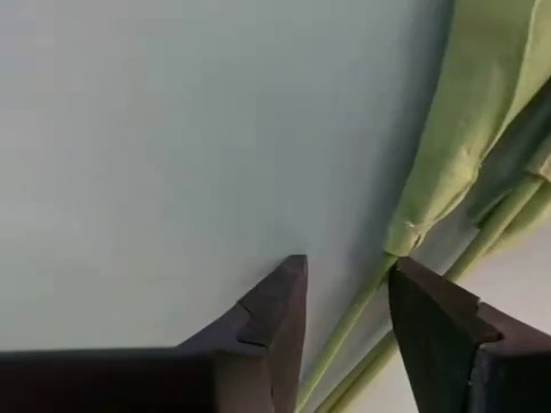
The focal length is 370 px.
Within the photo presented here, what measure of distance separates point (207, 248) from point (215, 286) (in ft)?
0.040

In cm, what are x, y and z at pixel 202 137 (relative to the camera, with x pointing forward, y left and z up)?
(8.4, 1.6, 1.5)

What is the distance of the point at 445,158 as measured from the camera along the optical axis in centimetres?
7.3

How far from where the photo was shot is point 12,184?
93 millimetres

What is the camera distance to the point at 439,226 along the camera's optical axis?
0.289 feet

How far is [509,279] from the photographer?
0.093m

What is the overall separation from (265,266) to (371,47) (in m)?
0.059

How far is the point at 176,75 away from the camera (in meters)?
0.078

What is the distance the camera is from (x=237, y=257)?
9.8 cm

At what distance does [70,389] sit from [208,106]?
0.191 feet

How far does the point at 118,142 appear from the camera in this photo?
0.282 feet

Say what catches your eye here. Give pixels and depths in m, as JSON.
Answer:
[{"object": "thin green stem", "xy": [339, 337], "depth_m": 0.105}]

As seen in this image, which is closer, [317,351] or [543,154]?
[543,154]

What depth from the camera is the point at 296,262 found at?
0.095 m

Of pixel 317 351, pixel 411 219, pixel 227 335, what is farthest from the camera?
pixel 317 351

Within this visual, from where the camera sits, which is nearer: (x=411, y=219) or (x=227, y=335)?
(x=227, y=335)

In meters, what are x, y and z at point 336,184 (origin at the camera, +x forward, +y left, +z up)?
(0.087, -0.015, 0.005)

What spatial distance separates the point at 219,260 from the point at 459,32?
7.5 cm
